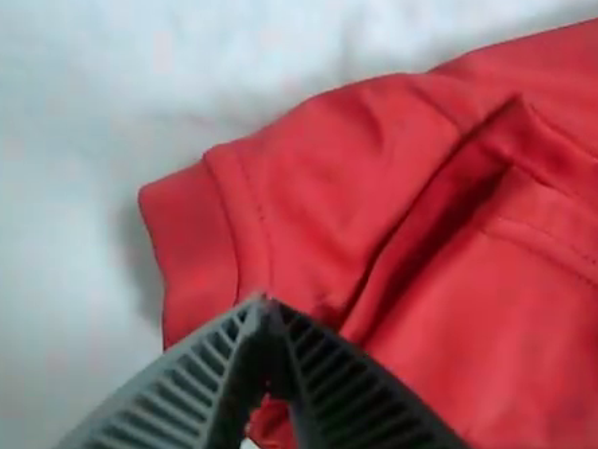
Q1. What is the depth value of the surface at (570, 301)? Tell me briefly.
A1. Roughly 6.5 in.

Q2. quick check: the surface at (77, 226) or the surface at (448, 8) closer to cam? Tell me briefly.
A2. Looks like the surface at (448, 8).

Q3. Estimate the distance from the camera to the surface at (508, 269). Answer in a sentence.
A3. The camera is 6.4 in from the surface at (508, 269).

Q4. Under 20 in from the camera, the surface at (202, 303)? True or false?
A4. True.

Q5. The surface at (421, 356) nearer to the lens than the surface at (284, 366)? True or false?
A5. False.

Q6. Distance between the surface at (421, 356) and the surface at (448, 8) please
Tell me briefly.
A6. Roughly 3.6 in.

